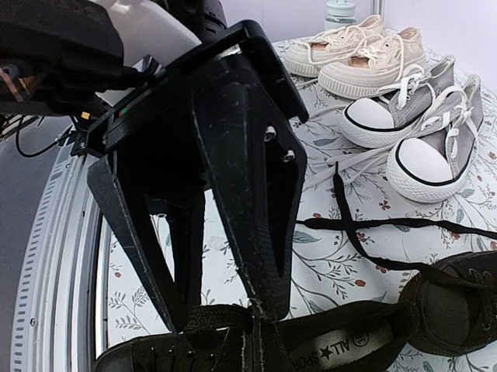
(1) Which way would you flick the printed insole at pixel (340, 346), left or right from the camera's view, to shrink its gap to the dark shoe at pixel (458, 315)?
Solution: right
(2) If this picture were projected onto a translucent screen, which side would the printed insole be on for someone watching from behind it: right or left?
Solution: left
(3) Would the dark shoe be left of centre in a horizontally flipped copy of this image?
Solution: yes
